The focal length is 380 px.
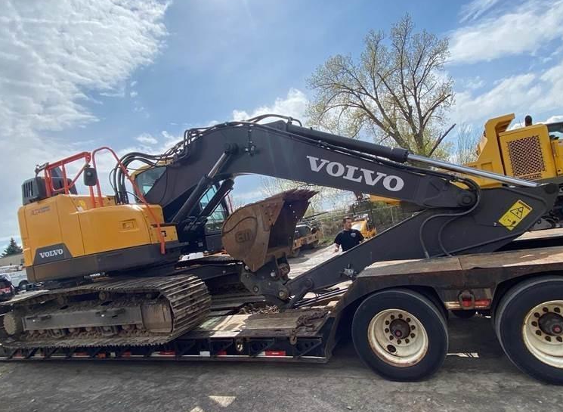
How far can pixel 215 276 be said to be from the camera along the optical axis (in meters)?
6.28

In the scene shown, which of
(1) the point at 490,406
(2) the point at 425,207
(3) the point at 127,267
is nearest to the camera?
(1) the point at 490,406

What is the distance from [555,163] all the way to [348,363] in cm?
987

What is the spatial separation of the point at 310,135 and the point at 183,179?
199 cm

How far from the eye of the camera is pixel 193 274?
593cm

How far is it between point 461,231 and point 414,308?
1.26m

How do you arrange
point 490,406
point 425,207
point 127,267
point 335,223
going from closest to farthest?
point 490,406 < point 425,207 < point 127,267 < point 335,223

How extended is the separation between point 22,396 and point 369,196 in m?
4.89

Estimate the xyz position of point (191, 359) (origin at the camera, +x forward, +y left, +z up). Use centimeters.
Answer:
(463, 109, -187)

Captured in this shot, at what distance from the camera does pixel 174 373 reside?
182 inches

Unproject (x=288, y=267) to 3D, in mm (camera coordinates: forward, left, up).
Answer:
(5661, -111, -933)

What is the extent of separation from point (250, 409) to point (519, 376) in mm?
2496

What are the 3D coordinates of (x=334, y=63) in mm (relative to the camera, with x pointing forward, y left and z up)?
(27755, -3922, 10443)

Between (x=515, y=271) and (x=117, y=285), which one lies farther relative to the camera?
(x=117, y=285)

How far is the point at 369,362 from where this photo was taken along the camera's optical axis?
366 centimetres

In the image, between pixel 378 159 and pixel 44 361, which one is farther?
pixel 44 361

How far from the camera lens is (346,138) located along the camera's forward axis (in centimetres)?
450

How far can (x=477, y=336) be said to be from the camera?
4.43 meters

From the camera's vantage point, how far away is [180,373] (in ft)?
15.1

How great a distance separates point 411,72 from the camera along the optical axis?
26768mm

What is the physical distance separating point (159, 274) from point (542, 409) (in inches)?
184

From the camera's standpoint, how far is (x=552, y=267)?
311cm

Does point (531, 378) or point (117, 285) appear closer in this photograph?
point (531, 378)
